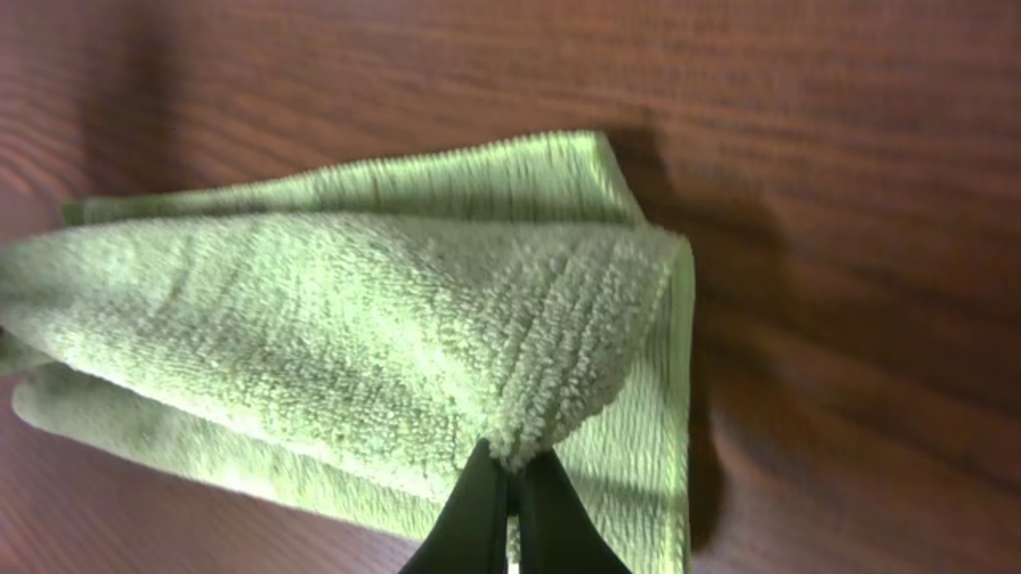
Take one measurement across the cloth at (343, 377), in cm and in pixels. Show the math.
Actual span ≈ 11.9 cm
Opposite edges: (340, 519), (349, 165)
Span in pixels = sqrt((349 - 340)^2 + (519 - 165)^2) = 354 px
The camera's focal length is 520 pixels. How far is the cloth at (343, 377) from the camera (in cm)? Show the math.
Depth = focal length * actual span / span in pixels = 520 * 11.9 / 354 = 17.5 cm
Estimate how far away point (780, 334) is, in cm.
12.5
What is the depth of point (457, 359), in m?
0.119
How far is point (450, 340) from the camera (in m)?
0.121
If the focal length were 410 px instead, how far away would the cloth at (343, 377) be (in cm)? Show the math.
Depth = focal length * actual span / span in pixels = 410 * 11.9 / 354 = 13.8 cm
